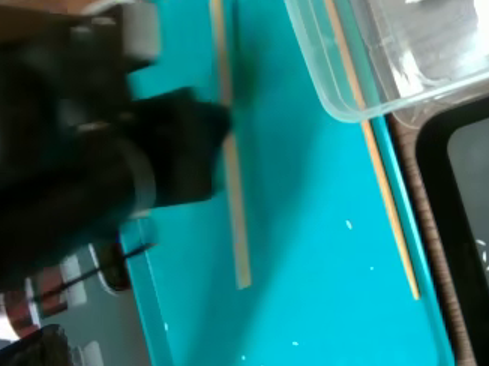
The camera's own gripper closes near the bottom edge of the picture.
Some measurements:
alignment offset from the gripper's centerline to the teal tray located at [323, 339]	1 in to the right / 8 in down.
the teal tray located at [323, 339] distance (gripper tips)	12 in.
